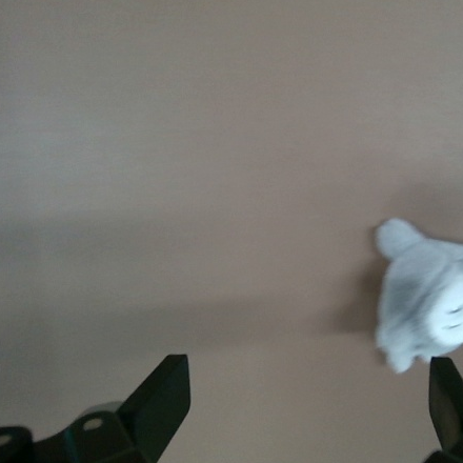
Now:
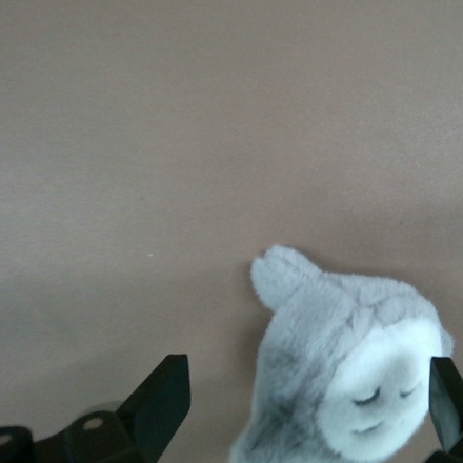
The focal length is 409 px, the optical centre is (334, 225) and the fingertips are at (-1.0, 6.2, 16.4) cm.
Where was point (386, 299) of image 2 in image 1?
out of view
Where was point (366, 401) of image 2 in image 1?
[453, 312]
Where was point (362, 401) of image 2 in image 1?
[451, 312]
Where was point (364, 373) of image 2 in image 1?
[453, 297]
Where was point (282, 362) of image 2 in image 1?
[405, 288]
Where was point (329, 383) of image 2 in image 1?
[434, 300]
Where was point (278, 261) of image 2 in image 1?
[396, 228]
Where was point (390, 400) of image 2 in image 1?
out of view
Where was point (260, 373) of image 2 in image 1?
[389, 293]
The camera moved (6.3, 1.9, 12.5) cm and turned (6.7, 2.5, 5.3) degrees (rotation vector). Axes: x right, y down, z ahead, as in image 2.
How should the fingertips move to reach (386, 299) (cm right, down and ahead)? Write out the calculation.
Same point in image 1: out of view, so can't triangulate
Depth by eye ~ 16.2 cm
Right of the camera = (x - centre x) * depth / focal length = (386 - 334) * 16.2 / 409 = 2.1 cm
Down from the camera = (y - centre y) * depth / focal length = (299 - 225) * 16.2 / 409 = 2.9 cm
From the fingertips = (right, down, depth) - fingertips = (2.1, 2.9, 16.2) - (-1.0, 6.2, 16.4) = (3.1, -3.3, -0.2) cm
Between the fingers? no
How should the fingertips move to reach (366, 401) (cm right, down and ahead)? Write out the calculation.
Same point in image 1: (453, 312)
Lens distortion: small
Without the rotation = (453, 312) rotated by (-6.7, -2.5, -5.3) degrees = (447, 351)
Disparity in x = 447 - 366 = 81 px
Pixels from centre = 447 - 334 = 113 px
Depth = (focal length * move right - pixels from centre * move ahead) / disparity = (409 * 6.3 - 113 * 12.5) / 81 = (2576.7 - 1412.5) / 81 = 1164.2 / 81 = 14.4 cm
Right of the camera = (x - centre x) * depth / focal length = (366 - 334) * 14.4 / 409 = 1.1 cm
Down from the camera = (y - centre y) * depth / focal length = (401 - 225) * 14.4 / 409 = 6.2 cm
From the fingertips = (right, down, depth) - fingertips = (1.1, 6.2, 14.4) - (-1.0, 6.2, 16.4) = (2.1, 0.0, -2.0) cm
Between the fingers? maybe
